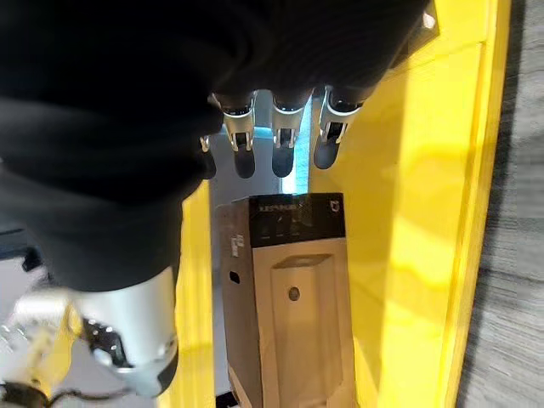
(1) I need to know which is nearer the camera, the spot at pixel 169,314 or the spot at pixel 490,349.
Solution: the spot at pixel 169,314
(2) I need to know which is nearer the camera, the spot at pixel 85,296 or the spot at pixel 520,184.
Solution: the spot at pixel 85,296
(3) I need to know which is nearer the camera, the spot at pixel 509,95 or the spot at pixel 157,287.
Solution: the spot at pixel 157,287
